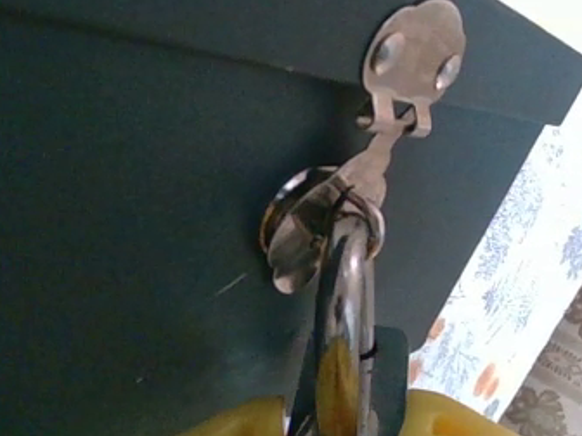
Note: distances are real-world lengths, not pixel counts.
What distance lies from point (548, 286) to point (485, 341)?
11.9 cm

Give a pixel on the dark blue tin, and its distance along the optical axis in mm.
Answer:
(26, 205), 66 mm

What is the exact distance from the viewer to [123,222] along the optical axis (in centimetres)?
7.5

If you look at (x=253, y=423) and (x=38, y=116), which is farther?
(x=253, y=423)

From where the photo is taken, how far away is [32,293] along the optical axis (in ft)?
0.234

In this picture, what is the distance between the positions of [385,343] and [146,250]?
0.036 metres

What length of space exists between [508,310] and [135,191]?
0.582m

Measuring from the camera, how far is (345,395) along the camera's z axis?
7.8 centimetres

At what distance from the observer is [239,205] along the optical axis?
0.086 metres

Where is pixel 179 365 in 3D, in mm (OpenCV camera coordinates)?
(-15, 20, 92)

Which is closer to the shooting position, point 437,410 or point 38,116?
point 38,116

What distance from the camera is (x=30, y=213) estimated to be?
67mm

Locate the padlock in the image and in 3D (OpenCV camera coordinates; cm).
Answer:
[347,274], at (0.7, 0.7, 8.0)

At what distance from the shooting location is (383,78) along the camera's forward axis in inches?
3.26

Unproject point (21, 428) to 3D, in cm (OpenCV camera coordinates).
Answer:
(-3.0, 2.4, 7.8)

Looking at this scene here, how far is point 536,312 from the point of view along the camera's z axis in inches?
26.49

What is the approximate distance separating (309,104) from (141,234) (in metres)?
0.026

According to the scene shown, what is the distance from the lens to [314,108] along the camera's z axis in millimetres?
86

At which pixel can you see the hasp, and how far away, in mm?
[413, 66], 85 mm
